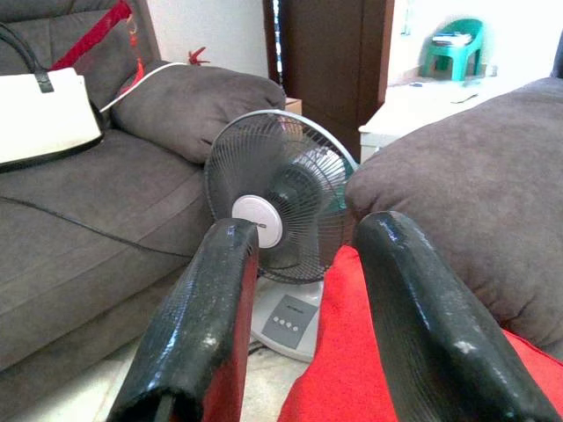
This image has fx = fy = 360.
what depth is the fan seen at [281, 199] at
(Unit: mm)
607 mm
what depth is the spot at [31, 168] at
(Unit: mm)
709 mm
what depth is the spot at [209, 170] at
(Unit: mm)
683 mm
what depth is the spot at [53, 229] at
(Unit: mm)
601 mm
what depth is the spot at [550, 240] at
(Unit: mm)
340 mm
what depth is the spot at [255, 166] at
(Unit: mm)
610 mm
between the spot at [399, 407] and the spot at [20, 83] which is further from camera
the spot at [20, 83]
